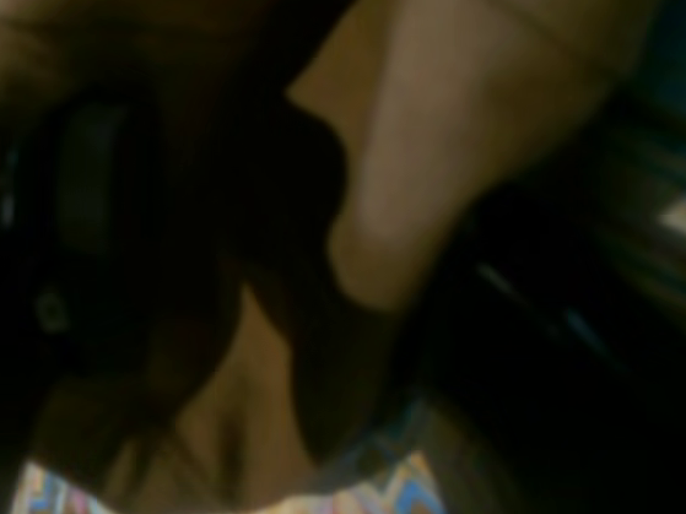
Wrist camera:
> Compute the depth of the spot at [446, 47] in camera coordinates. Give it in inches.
3 inches
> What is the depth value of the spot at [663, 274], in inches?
4 inches
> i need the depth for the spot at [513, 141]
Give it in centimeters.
8 centimeters
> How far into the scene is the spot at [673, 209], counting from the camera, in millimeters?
100 millimeters
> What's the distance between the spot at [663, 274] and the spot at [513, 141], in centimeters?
4 centimeters
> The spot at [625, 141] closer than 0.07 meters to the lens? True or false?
false
